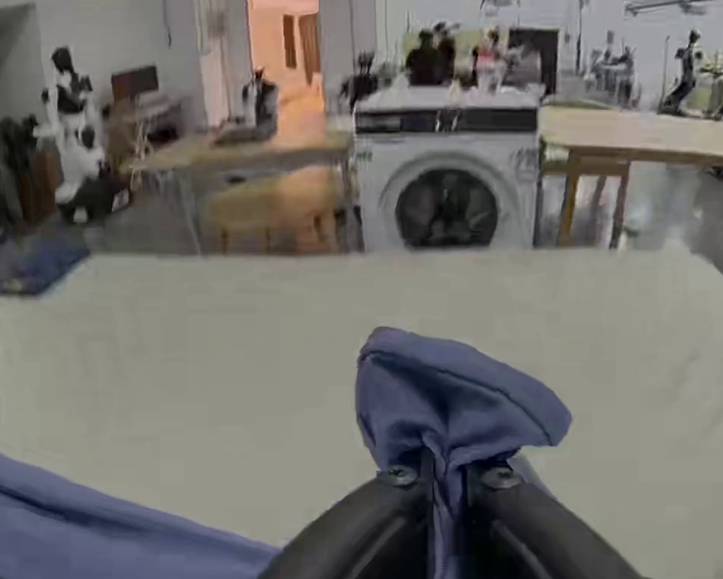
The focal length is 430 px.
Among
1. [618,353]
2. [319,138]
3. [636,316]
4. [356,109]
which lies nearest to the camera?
[618,353]

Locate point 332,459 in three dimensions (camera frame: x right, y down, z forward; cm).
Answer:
(-4.2, 21.4, 51.8)

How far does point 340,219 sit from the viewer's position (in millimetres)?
1714

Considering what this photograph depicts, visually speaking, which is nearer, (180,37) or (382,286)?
(382,286)

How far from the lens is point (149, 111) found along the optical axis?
4.34 metres

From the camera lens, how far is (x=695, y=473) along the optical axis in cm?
37.9

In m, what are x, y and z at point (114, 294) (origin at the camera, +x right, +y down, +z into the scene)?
(-0.619, 0.019, 0.969)

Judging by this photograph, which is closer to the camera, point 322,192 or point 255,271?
point 255,271

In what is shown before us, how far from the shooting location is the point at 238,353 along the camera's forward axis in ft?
2.40

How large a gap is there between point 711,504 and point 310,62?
21.385ft

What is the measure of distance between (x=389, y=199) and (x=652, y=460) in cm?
112.4

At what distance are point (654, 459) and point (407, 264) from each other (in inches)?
25.42

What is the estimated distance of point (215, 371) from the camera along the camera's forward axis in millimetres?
697

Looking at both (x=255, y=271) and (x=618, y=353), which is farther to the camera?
(x=255, y=271)

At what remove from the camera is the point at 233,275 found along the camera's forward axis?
99.4 centimetres

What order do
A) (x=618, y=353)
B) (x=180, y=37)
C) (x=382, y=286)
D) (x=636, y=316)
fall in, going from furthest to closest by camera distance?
(x=180, y=37) → (x=382, y=286) → (x=636, y=316) → (x=618, y=353)

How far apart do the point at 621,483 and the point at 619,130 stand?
135.7 centimetres

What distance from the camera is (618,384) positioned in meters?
0.54

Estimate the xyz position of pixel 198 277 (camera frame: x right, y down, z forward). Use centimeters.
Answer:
(-39.6, -2.4, 99.9)

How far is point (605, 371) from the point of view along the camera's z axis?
565mm

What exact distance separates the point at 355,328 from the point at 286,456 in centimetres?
28.2

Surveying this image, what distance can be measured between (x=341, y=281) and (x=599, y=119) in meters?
1.34

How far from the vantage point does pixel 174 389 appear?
2.172 ft
